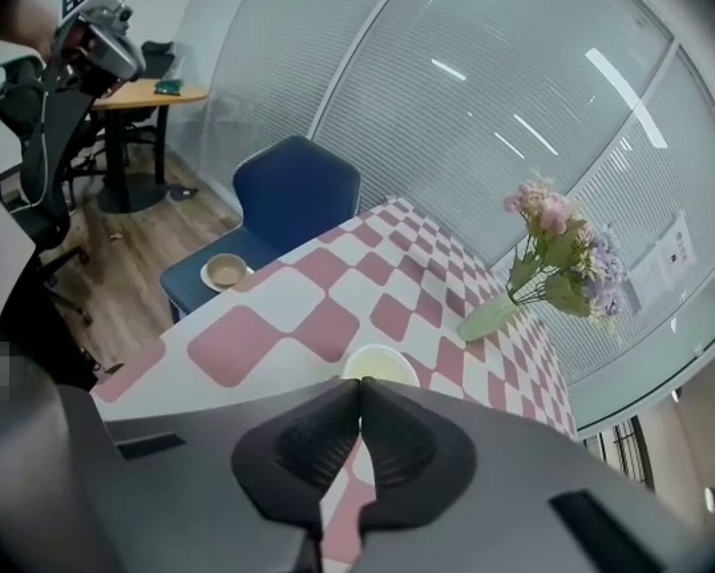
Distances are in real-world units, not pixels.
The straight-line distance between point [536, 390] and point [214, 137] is 227.2 centimetres.
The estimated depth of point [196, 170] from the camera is 141.0 centimetres.
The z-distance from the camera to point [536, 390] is 42.7 centimetres.
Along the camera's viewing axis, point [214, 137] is 115.0 centimetres out.
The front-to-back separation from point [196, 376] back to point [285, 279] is 12.7 centimetres.
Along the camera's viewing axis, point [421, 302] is 41.5 centimetres out.
